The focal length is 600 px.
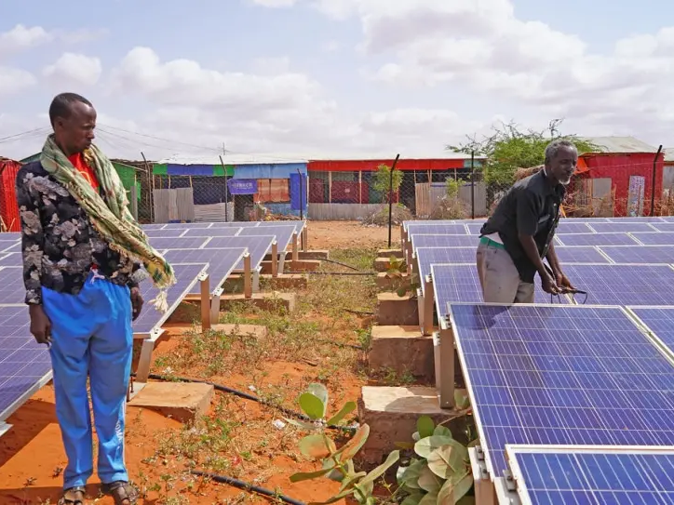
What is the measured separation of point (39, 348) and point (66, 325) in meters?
1.14

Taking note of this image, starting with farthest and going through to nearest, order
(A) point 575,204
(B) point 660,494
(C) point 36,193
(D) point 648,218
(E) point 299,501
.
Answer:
(A) point 575,204 > (D) point 648,218 > (E) point 299,501 > (C) point 36,193 > (B) point 660,494

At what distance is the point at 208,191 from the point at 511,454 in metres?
28.1

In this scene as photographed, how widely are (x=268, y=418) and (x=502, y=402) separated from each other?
262cm

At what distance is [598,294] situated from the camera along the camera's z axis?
553 centimetres

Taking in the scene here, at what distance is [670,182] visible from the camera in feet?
104

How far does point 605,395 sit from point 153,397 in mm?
3437

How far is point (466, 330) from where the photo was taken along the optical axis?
11.7ft

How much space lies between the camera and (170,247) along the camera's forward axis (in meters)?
9.39

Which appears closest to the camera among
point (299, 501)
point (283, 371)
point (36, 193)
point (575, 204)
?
point (36, 193)

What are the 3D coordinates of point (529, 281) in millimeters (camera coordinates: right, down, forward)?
(1415, 213, 4428)

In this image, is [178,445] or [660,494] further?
[178,445]

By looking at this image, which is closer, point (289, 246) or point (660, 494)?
point (660, 494)

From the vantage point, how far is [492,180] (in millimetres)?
27455

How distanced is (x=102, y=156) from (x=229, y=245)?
6.58 meters

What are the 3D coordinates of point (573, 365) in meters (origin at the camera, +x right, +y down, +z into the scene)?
(1.27, 0.60, 3.23)

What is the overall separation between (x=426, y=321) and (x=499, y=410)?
332cm

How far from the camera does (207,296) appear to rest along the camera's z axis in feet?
23.2

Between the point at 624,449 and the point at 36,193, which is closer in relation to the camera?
the point at 624,449

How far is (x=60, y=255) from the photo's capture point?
311 cm

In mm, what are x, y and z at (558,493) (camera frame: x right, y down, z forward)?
(745, 813, 2029)

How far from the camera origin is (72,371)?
3.18m

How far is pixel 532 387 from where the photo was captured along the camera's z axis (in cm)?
305
